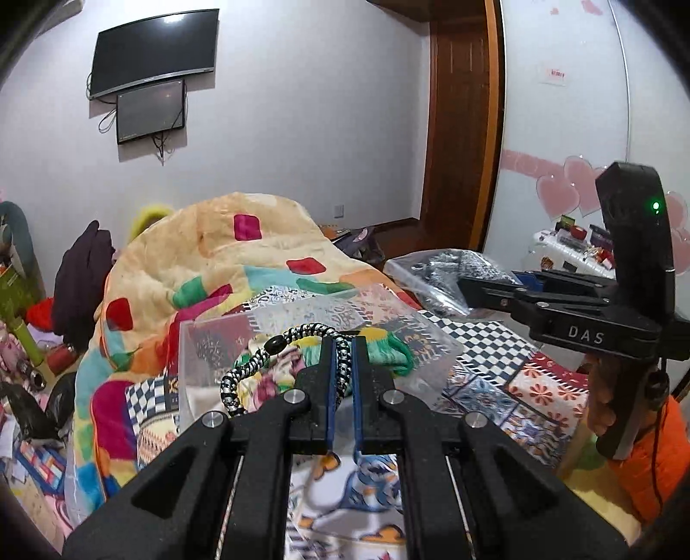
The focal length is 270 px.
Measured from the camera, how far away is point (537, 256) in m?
0.680

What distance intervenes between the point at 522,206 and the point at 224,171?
161.3 cm

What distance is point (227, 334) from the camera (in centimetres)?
28.1

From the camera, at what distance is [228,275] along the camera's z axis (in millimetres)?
563

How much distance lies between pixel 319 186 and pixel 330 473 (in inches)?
70.33

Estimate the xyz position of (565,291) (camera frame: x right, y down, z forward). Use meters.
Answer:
(0.165, 0.010, 0.148)

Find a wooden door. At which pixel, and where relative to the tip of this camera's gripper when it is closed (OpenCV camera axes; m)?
[462, 129], offset (0.923, -1.215, 1.588)

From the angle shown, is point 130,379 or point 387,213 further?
point 387,213

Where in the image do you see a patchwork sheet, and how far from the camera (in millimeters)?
(496, 345), 348 millimeters

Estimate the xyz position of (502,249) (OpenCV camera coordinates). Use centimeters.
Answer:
(82.0, -15.4, 121.4)

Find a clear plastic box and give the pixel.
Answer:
[207, 345]

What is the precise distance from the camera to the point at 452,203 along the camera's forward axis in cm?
205.7

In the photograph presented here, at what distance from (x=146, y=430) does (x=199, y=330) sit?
0.136 m

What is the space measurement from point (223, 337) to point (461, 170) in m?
2.132

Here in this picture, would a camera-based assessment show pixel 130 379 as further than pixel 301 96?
No

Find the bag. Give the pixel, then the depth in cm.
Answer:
(436,276), 16.7 cm

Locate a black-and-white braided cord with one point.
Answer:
(254,363)

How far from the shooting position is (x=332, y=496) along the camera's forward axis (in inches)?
6.41

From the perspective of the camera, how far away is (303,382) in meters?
0.090

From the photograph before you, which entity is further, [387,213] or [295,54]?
[387,213]

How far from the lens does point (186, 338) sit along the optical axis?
0.758ft

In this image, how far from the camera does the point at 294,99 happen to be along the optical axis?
4.462 feet
